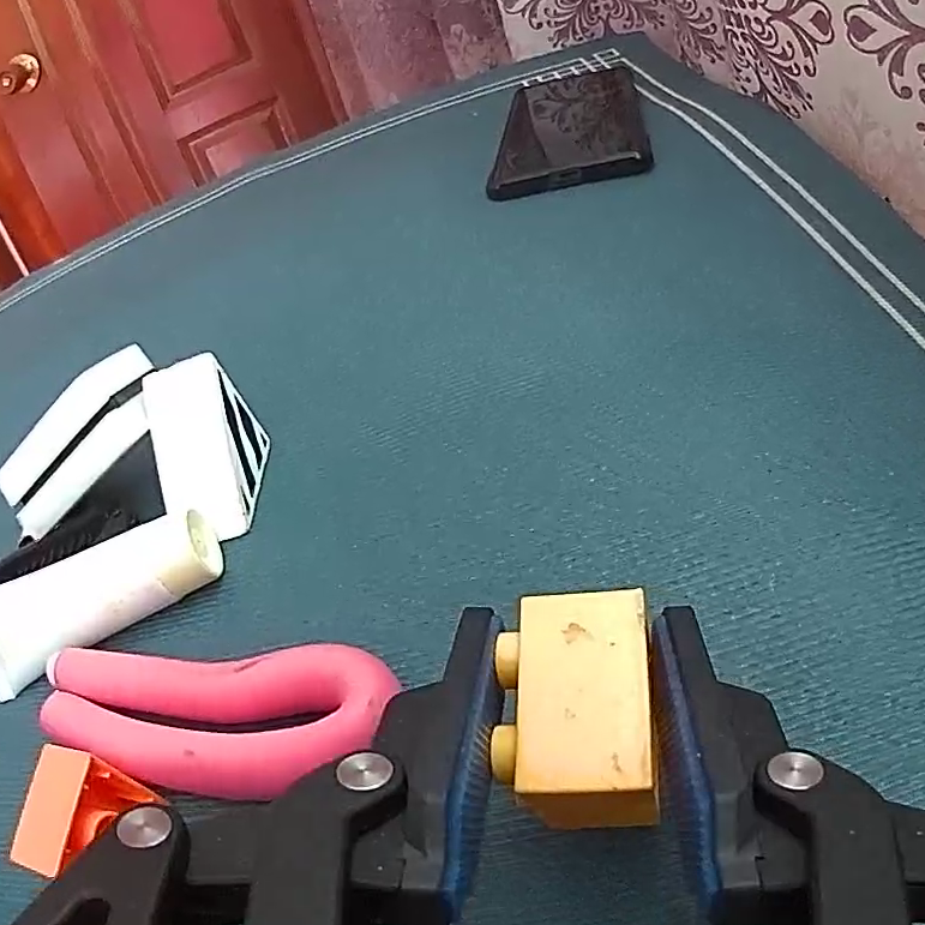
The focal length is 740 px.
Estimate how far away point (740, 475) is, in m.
0.183
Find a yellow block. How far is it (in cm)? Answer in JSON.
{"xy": [584, 720], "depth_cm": 9.6}
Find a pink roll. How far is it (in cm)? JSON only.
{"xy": [338, 682], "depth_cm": 14.4}
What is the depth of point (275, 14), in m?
0.955
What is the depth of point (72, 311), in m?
0.401
